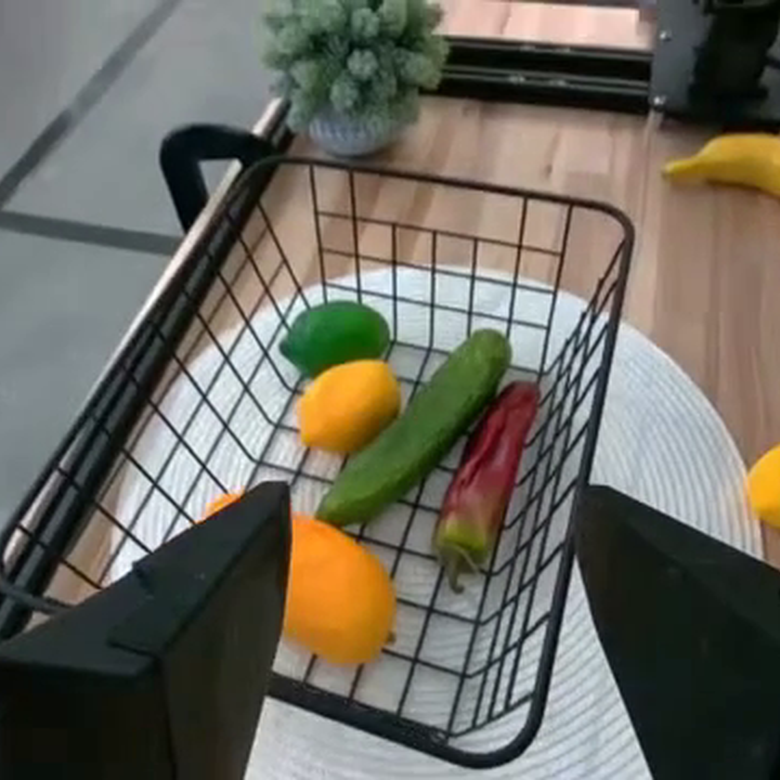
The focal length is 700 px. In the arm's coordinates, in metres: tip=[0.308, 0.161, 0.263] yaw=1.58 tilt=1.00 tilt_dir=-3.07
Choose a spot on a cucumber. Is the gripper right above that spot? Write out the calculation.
Cucumber: pixel (423, 425)
Spot straight below the gripper: (458, 734)
Gap right in the picture ~ -0.010 m
Gap up in the picture ~ 0.181 m
Picture right, in the arm's axes = (cos(yaw), sin(yaw)) = (cos(1.58), sin(1.58)) = (-0.009, 1.000)
Picture up, in the arm's axes = (-sin(yaw), cos(yaw)) = (-1.000, -0.009)
Move = gap right * picture right + gap up * picture up = -0.010 * (-0.009, 1.000) + 0.181 * (-1.000, -0.009) = (-0.181, -0.012) m
Goal = tip + move = (0.308, 0.161) + (-0.181, -0.012) = (0.127, 0.149) m
Length of the move = sqrt((-0.181)**2 + (-0.012)**2) = 0.181 m
Lined up (within 0.02 m)? 0.181 >= 0.02, so no
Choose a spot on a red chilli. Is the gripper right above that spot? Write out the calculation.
Red chilli: pixel (486, 469)
Spot straight below the gripper: (458, 734)
Gap right in the picture ~ 0.023 m
Gap up in the picture ~ 0.151 m
Picture right, in the arm's axes = (cos(yaw), sin(yaw)) = (cos(1.58), sin(1.58)) = (-0.009, 1.000)
Picture up, in the arm's axes = (-sin(yaw), cos(yaw)) = (-1.000, -0.009)
Move = gap right * picture right + gap up * picture up = 0.023 * (-0.009, 1.000) + 0.151 * (-1.000, -0.009) = (-0.151, 0.022) m
Goal = tip + move = (0.308, 0.161) + (-0.151, 0.022) = (0.157, 0.183) m
Length of the move = sqrt((-0.151)**2 + 0.022**2) = 0.153 m
Lined up (within 0.02 m)? 0.153 >= 0.02, so no
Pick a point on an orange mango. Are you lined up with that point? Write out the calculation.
Orange mango: pixel (332, 590)
Spot straight below the gripper: (458, 734)
Gap right in the picture ~ -0.056 m
Gap up in the picture ~ 0.079 m
Picture right, in the arm's axes = (cos(yaw), sin(yaw)) = (cos(1.58), sin(1.58)) = (-0.009, 1.000)
Picture up, in the arm's axes = (-sin(yaw), cos(yaw)) = (-1.000, -0.009)
Move = gap right * picture right + gap up * picture up = -0.056 * (-0.009, 1.000) + 0.079 * (-1.000, -0.009) = (-0.078, -0.057) m
Goal = tip + move = (0.308, 0.161) + (-0.078, -0.057) = (0.230, 0.104) m
Length of the move = sqrt((-0.078)**2 + (-0.057)**2) = 0.097 m
Lined up (within 0.02 m)? 0.097 >= 0.02, so no
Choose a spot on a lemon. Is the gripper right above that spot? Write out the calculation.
Lemon: pixel (345, 406)
Spot straight below the gripper: (458, 734)
Gap right in the picture ~ -0.054 m
Gap up in the picture ~ 0.192 m
Picture right, in the arm's axes = (cos(yaw), sin(yaw)) = (cos(1.58), sin(1.58)) = (-0.009, 1.000)
Picture up, in the arm's axes = (-sin(yaw), cos(yaw)) = (-1.000, -0.009)
Move = gap right * picture right + gap up * picture up = -0.054 * (-0.009, 1.000) + 0.192 * (-1.000, -0.009) = (-0.192, -0.056) m
Goal = tip + move = (0.308, 0.161) + (-0.192, -0.056) = (0.116, 0.105) m
Length of the move = sqrt((-0.192)**2 + (-0.056)**2) = 0.200 m
Lined up (within 0.02 m)? 0.200 >= 0.02, so no
